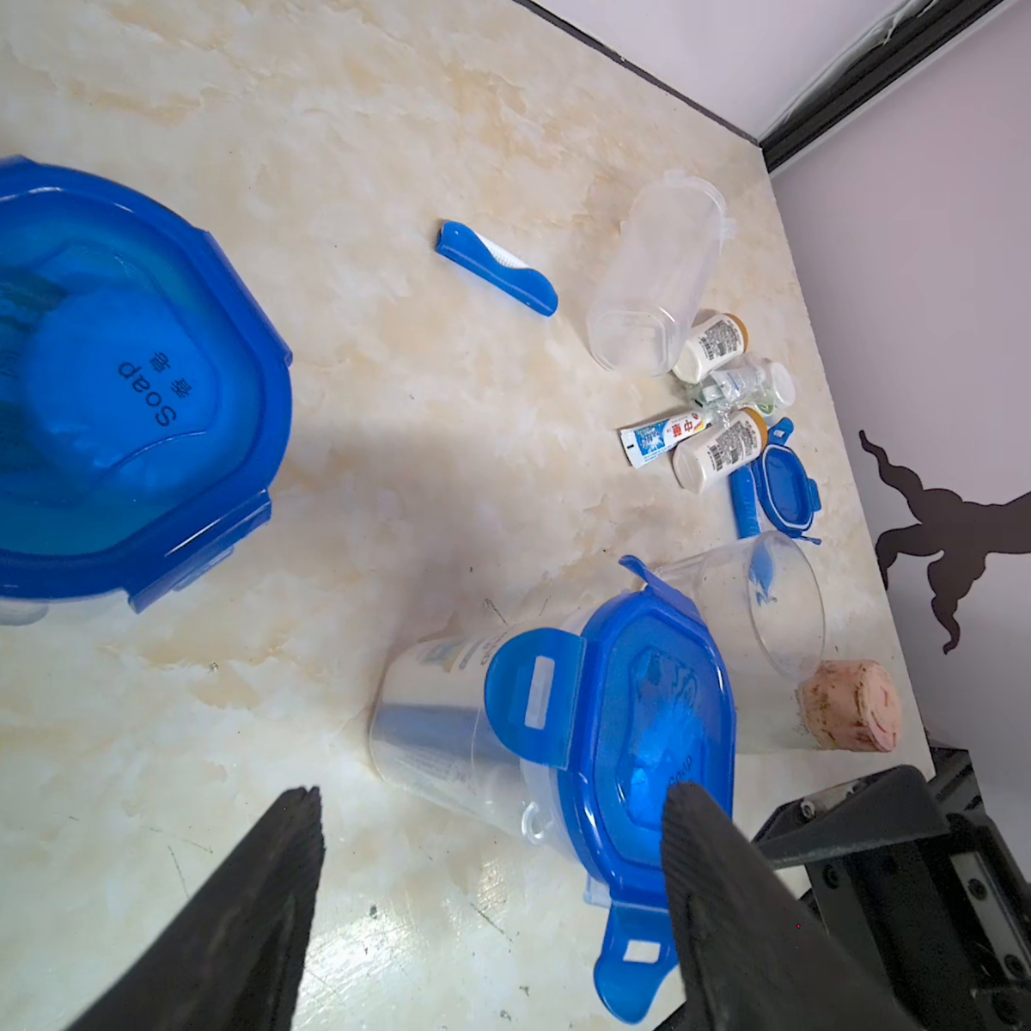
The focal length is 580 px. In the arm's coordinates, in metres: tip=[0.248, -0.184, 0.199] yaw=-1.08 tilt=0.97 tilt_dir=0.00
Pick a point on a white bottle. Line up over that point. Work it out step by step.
White bottle: pixel (722, 448)
Where the gripper would land: (235, 759)
Offset right in the picture ≈ 0.341 m
Offset up in the picture ≈ 0.205 m
Picture right, in the arm's axes = (cos(yaw), sin(yaw)) = (cos(-1.08), sin(-1.08)) = (0.471, -0.882)
Picture up, in the arm's axes = (-sin(yaw), cos(yaw)) = (0.882, 0.471)
Move = offset right × picture right + offset up × picture up = 0.341 × (0.471, -0.882) + 0.205 × (0.882, 0.471) = (0.341, -0.204) m
Goal = tip + move = (0.248, -0.184) + (0.341, -0.204) = (0.589, -0.388) m
Length of the move = √(0.341² + (-0.204)²) = 0.397 m
Lined up before the move (within 0.02 m)? 0.397 ≥ 0.02, so no
